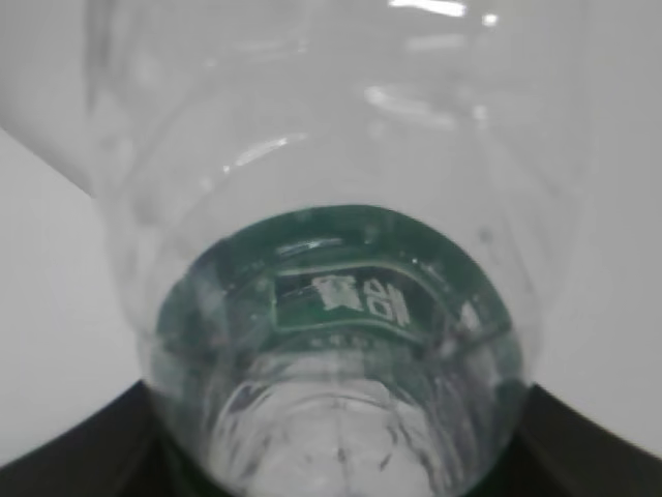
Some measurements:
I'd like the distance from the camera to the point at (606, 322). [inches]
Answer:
14.1
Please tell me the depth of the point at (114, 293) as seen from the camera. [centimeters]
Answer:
47.3
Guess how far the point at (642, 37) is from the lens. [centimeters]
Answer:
32.1
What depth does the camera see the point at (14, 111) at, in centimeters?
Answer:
50.7
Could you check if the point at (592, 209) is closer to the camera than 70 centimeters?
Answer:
yes
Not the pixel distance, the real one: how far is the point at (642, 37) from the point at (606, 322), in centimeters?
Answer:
18.9
